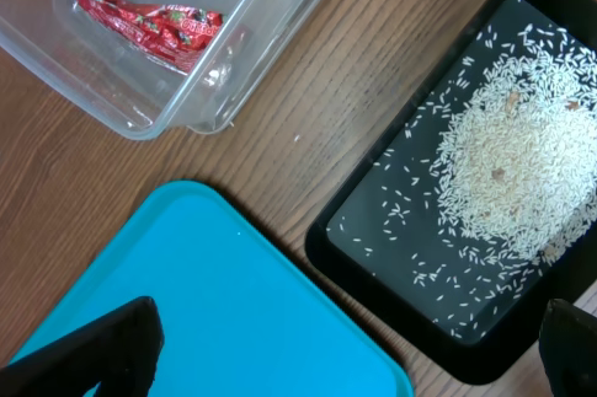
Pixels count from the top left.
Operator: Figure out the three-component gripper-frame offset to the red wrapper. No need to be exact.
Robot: left by 0.14 m; up by 0.04 m; forward by 0.27 m
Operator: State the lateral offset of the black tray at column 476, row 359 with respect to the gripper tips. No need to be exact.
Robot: right by 0.11 m
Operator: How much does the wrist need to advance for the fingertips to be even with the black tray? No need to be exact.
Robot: 0.17 m
